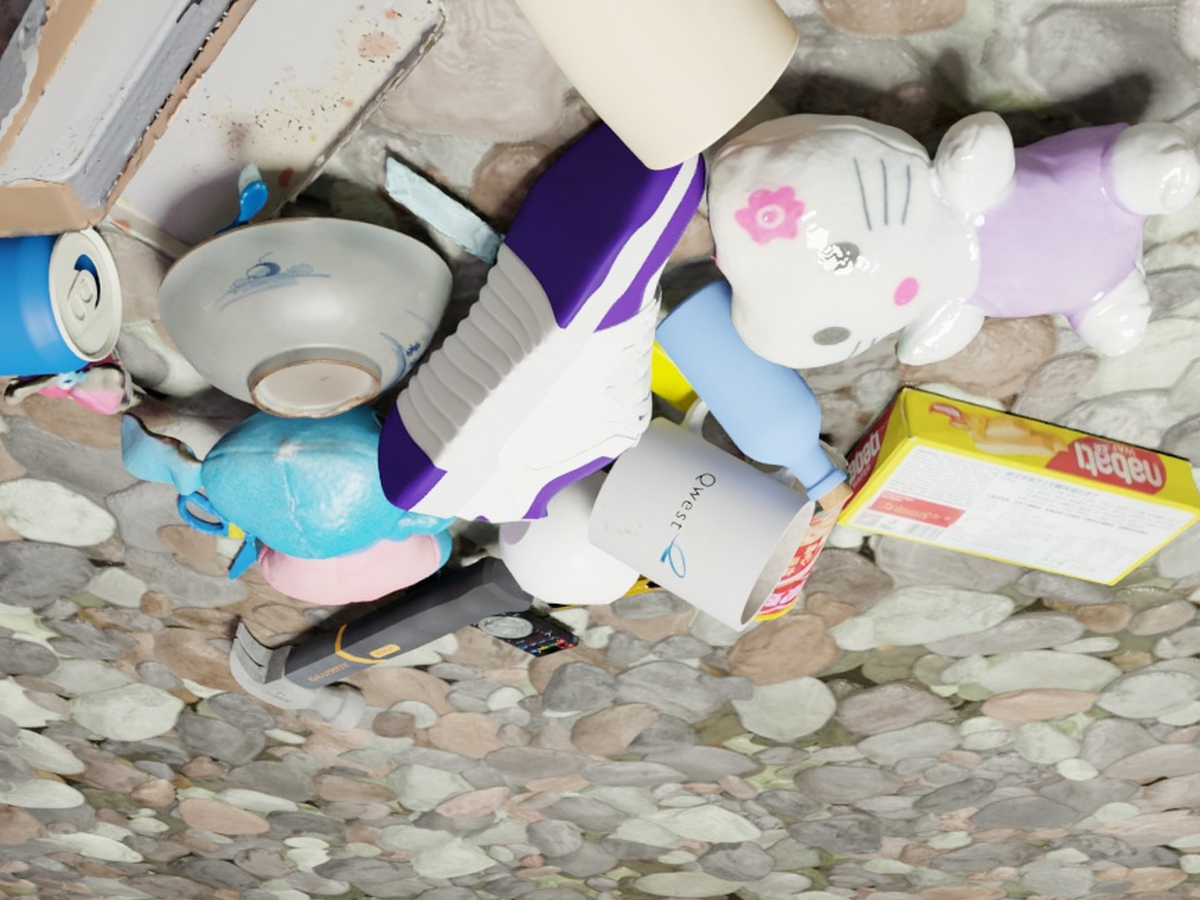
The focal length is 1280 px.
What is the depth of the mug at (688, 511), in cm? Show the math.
Opposite edges: (611, 468), (784, 572)
Real size across the line of sight ≈ 11.2 cm
Size in the image = √((784 − 611)² + (572 − 468)²) = 202 px
Depth = focal length × real size ÷ size in the image = 1280 × 11.2 ÷ 202 = 71.0 cm
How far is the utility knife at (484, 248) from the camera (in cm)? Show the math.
Opposite edges: (383, 169), (695, 400)
Real size across the line of sight ≈ 20.5 cm
Size in the image = √((695 − 383)² + (400 − 169)²) = 388 px
Depth = focal length × real size ÷ size in the image = 1280 × 20.5 ÷ 388 = 67.6 cm
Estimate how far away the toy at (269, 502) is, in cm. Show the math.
Opposite edges: (122, 420), (448, 557)
Real size across the line of sight ≈ 21.6 cm
Size in the image = √((448 − 122)² + (557 − 420)²) = 354 px
Depth = focal length × real size ÷ size in the image = 1280 × 21.6 ÷ 354 = 78.1 cm
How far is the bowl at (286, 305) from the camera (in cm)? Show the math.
Opposite edges: (157, 309), (447, 309)
Real size across the line of sight ≈ 14.9 cm
Size in the image = 447 − 157 = 290 px
Depth = focal length × real size ÷ size in the image = 1280 × 14.9 ÷ 290 = 65.8 cm
